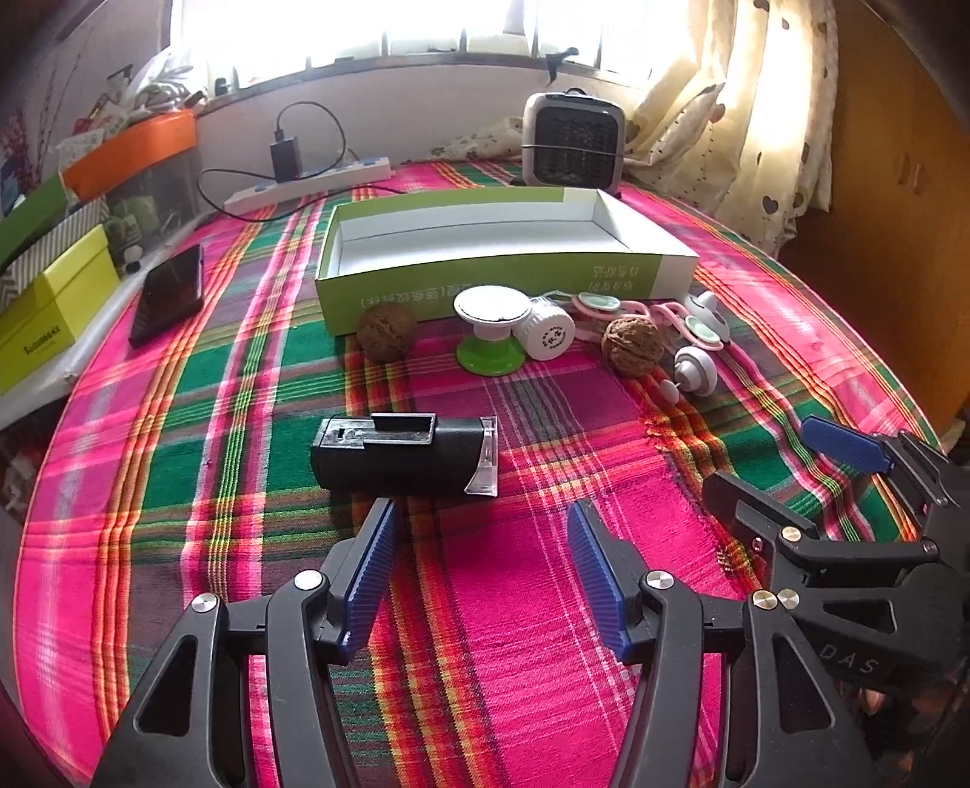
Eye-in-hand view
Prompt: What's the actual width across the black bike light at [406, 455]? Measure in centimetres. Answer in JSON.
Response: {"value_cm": 2.8}

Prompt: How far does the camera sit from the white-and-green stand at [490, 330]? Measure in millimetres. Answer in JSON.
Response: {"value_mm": 158}

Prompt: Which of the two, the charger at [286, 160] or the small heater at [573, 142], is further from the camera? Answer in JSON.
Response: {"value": "charger"}

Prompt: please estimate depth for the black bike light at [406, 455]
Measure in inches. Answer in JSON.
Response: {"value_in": 4.7}

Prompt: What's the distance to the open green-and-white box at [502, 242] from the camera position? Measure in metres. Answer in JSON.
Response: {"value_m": 0.274}

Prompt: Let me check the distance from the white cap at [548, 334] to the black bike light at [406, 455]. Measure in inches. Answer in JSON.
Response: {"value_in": 3.5}

